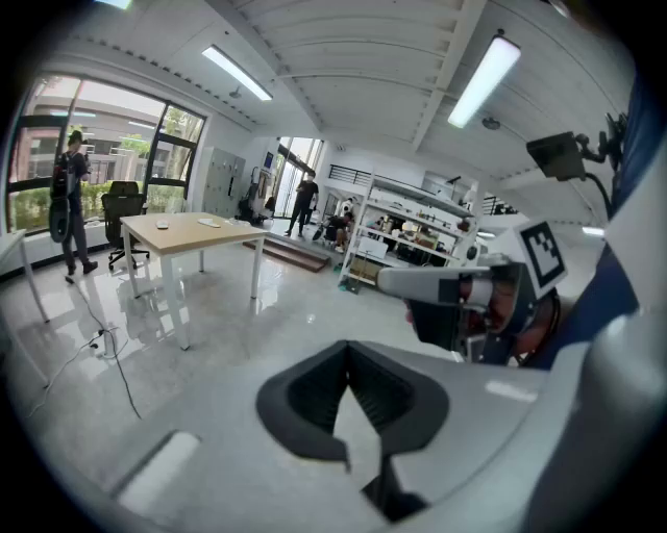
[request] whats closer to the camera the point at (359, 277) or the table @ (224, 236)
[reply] The table @ (224, 236)
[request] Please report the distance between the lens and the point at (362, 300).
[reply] 7.3 ft
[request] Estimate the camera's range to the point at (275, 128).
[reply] 9.1 ft
